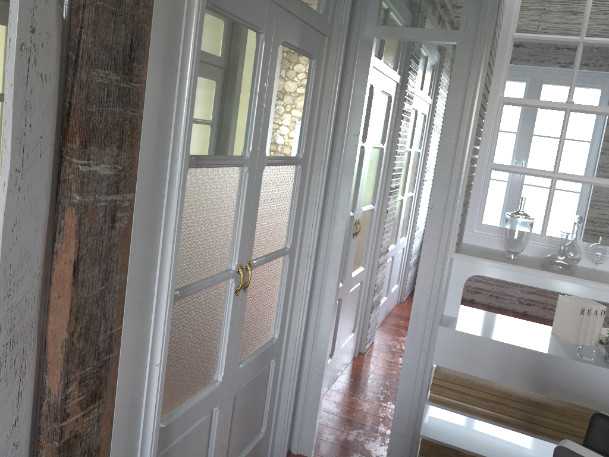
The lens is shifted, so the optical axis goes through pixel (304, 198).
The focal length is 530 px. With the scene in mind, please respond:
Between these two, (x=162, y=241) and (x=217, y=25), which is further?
(x=217, y=25)

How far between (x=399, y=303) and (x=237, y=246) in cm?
396

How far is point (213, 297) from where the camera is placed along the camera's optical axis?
183cm

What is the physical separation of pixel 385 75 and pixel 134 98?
2.47 m

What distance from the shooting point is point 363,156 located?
10.8ft

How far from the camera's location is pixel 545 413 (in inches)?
90.6

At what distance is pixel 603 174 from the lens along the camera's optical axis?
2465 millimetres

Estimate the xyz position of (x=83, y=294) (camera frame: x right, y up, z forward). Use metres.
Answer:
(-0.49, -0.21, 1.16)

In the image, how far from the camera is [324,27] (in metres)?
2.28

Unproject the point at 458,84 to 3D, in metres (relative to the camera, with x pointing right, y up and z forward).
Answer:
(0.68, 0.51, 2.33)

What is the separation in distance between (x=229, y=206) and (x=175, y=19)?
716mm

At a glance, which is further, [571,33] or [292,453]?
[292,453]

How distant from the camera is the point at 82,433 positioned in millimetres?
1234

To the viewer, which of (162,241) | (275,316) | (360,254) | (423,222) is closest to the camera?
(162,241)

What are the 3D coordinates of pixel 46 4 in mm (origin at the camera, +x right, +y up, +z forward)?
(-487, 367, 993)

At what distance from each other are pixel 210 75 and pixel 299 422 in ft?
6.29

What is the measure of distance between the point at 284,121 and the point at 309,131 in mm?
255

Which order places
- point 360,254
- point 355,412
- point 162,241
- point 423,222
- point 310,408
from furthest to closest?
point 423,222
point 360,254
point 355,412
point 310,408
point 162,241

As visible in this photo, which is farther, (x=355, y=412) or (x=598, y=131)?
(x=355, y=412)

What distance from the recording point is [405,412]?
2523 mm

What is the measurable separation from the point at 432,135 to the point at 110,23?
4693mm

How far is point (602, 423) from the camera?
1635 millimetres

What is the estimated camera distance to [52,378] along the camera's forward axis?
1157 millimetres
